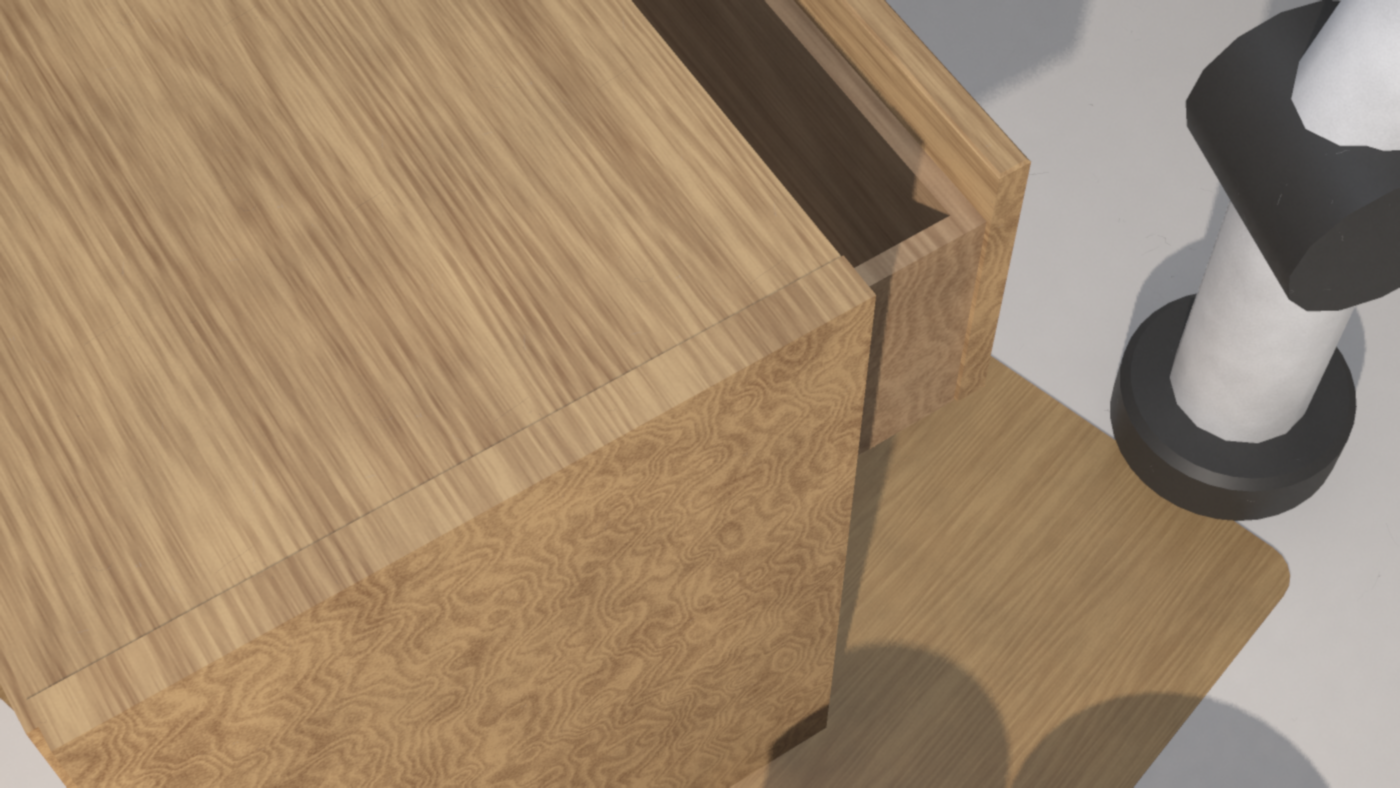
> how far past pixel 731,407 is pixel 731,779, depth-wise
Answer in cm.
Pixel 731,779 sits 25.4 cm further back.
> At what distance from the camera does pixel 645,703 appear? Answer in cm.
It's 72.4 cm away.
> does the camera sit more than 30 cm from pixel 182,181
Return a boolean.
True
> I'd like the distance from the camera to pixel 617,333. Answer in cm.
Around 58.1 cm.
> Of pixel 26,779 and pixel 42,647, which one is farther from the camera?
Pixel 26,779 is the farther one.
